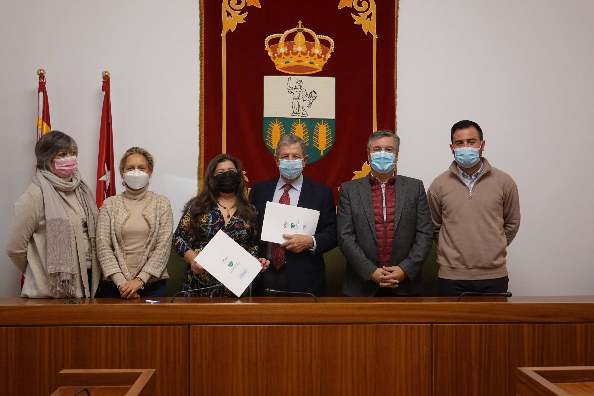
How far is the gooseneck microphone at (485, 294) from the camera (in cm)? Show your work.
Edge pixels: (458, 297), (511, 293)
Physical size parallel to the image plane ≈ 26.0 cm
Size in pixels = √((511 − 458)² + (297 − 293)²) = 53 px
Focal length ≈ 440 px
Depth = focal length × physical size / size in pixels = 440 × 26.0 / 53 = 215.8 cm
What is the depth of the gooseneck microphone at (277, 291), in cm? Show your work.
Edge pixels: (265, 289), (316, 298)
Physical size parallel to the image plane ≈ 28.6 cm
Size in pixels = √((316 − 265)² + (298 − 289)²) = 52 px
Depth = focal length × physical size / size in pixels = 440 × 28.6 / 52 = 242.0 cm
